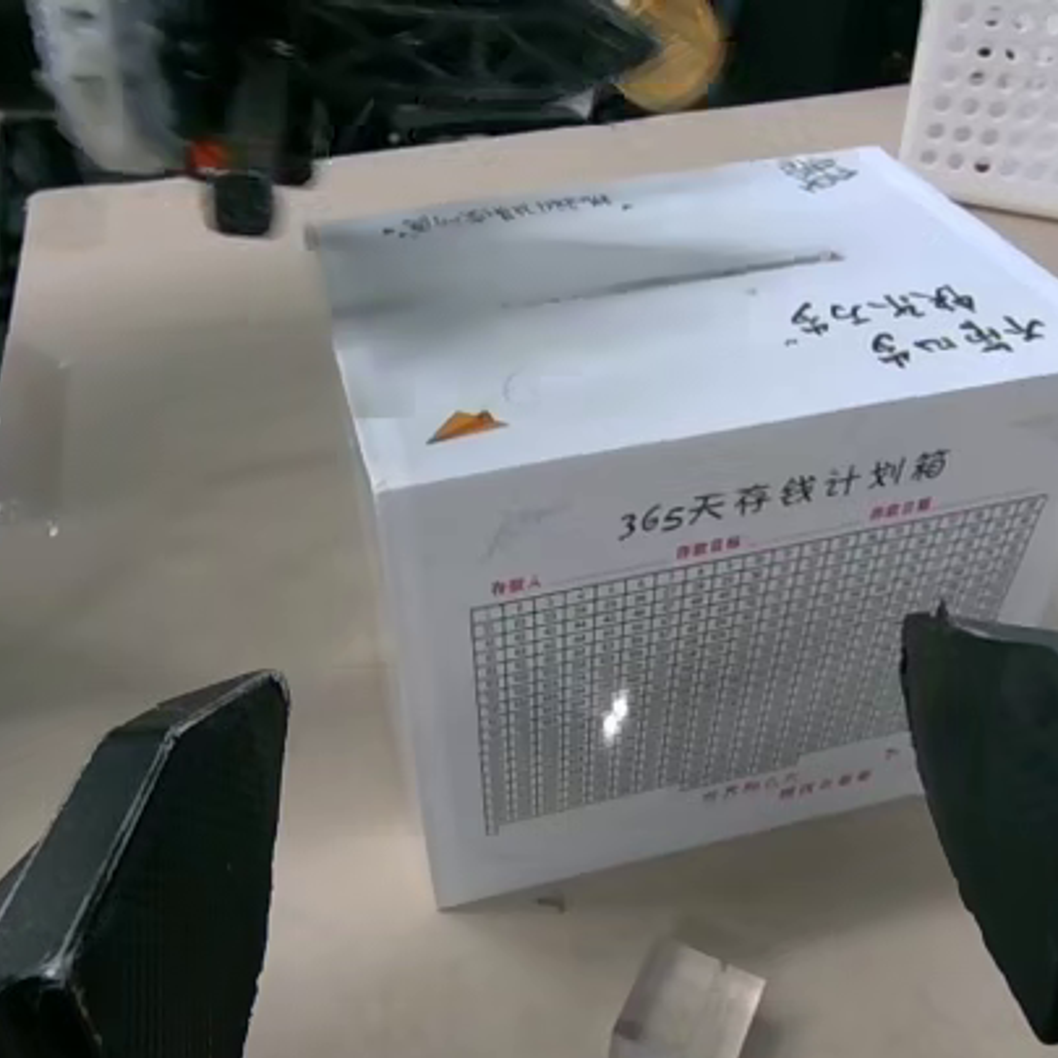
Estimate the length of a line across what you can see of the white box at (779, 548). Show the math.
Real size ≈ 17.8 cm
Opposite edges: (709, 172), (829, 811)
Size in the image = √((829 − 709)² + (811 − 172)²) = 650 px
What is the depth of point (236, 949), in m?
0.084
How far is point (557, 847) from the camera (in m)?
0.264
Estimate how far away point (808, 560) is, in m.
0.223
